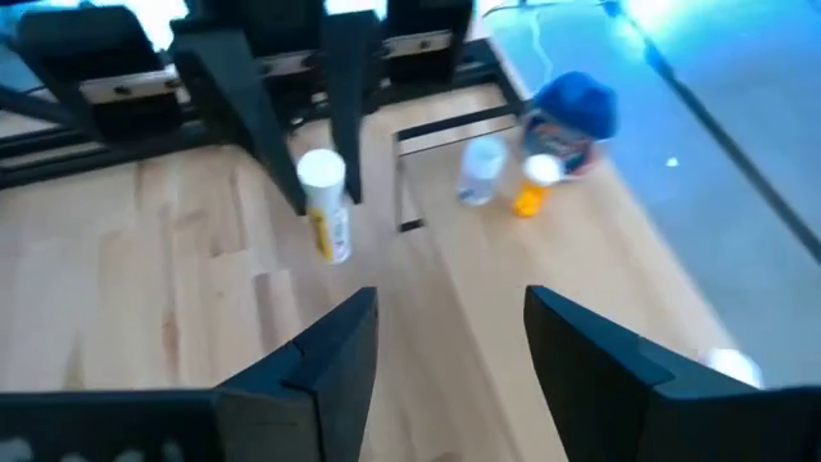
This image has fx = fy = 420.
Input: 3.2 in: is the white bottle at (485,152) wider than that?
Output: nope
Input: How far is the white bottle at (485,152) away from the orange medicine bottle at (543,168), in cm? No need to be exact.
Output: Estimated: 5 cm.
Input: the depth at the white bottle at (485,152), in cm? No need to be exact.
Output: It's 34 cm away.
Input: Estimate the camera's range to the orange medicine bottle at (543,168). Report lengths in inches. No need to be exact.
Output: It's 13 in away.
